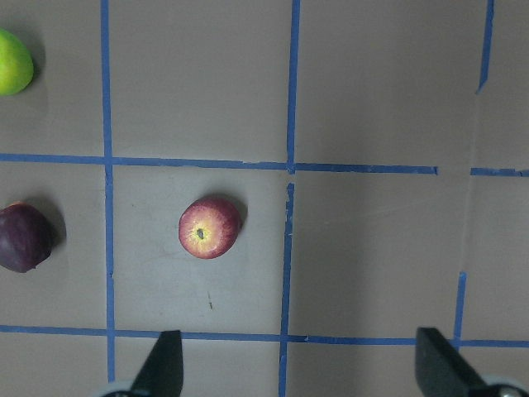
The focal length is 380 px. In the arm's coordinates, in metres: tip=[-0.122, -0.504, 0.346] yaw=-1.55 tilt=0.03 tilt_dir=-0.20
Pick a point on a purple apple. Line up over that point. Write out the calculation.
Purple apple: pixel (24, 238)
Where the gripper would land: (276, 221)
Error right in the picture ≈ -0.305 m
Error up in the picture ≈ -0.007 m
Picture right, in the arm's axes = (cos(yaw), sin(yaw)) = (cos(-1.55), sin(-1.55)) = (0.021, -1.000)
Picture up, in the arm's axes = (-sin(yaw), cos(yaw)) = (1.000, 0.021)
Move = error right * picture right + error up * picture up = -0.305 * (0.021, -1.000) + (-0.007) * (1.000, 0.021) = (-0.013, 0.305) m
New position = tip + move = (-0.122, -0.504) + (-0.013, 0.305) = (-0.135, -0.199) m
Distance to move = sqrt((-0.013)^2 + 0.305^2) = 0.305 m
Lined up before the move (within 0.02 m)? 0.305 >= 0.02, so no
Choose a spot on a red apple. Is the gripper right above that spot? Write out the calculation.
Red apple: pixel (211, 227)
Where the gripper would land: (276, 221)
Error right in the picture ≈ -0.078 m
Error up in the picture ≈ 0.003 m
Picture right, in the arm's axes = (cos(yaw), sin(yaw)) = (cos(-1.55), sin(-1.55)) = (0.021, -1.000)
Picture up, in the arm's axes = (-sin(yaw), cos(yaw)) = (1.000, 0.021)
Move = error right * picture right + error up * picture up = -0.078 * (0.021, -1.000) + 0.003 * (1.000, 0.021) = (0.001, 0.078) m
New position = tip + move = (-0.122, -0.504) + (0.001, 0.078) = (-0.121, -0.426) m
Distance to move = sqrt(0.001^2 + 0.078^2) = 0.078 m
Lined up (within 0.02 m)? 0.078 >= 0.02, so no
